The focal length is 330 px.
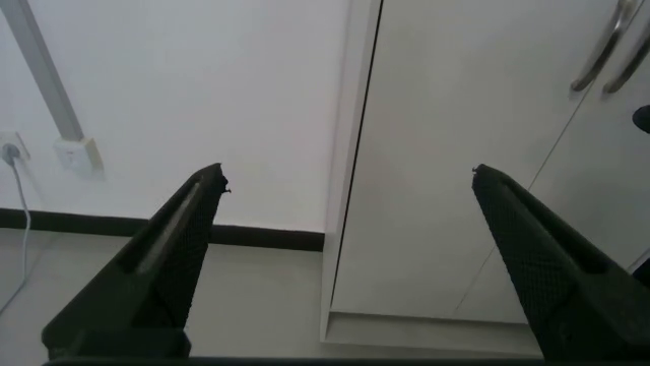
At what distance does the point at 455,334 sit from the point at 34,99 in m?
0.99

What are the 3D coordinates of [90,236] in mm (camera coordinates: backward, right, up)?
(-813, -573, -125)

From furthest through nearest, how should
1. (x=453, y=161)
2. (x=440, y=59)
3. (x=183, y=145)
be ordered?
(x=183, y=145) > (x=453, y=161) > (x=440, y=59)

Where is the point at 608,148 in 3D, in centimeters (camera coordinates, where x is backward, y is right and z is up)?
(-39.1, 34.7, 4.5)

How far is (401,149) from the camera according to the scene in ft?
1.29

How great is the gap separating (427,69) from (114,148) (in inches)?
25.38

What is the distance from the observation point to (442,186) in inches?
16.83

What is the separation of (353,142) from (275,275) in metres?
0.50

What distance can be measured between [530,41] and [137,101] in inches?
25.04

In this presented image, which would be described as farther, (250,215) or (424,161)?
(250,215)

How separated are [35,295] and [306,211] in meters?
0.62

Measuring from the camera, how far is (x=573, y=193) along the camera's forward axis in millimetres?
432

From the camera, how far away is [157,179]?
0.73 m

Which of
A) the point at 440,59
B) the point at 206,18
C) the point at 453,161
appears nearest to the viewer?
the point at 440,59

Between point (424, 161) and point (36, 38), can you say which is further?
point (36, 38)

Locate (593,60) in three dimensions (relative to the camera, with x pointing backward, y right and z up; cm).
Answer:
(-32.6, 27.4, 12.6)

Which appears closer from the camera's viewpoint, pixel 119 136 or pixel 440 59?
pixel 440 59

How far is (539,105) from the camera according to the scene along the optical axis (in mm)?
358

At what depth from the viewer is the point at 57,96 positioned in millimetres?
611

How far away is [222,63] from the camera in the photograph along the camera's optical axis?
0.59 meters

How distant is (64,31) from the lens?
1.830 feet

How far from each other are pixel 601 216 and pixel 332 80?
0.47 metres

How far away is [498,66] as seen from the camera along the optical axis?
1.093ft
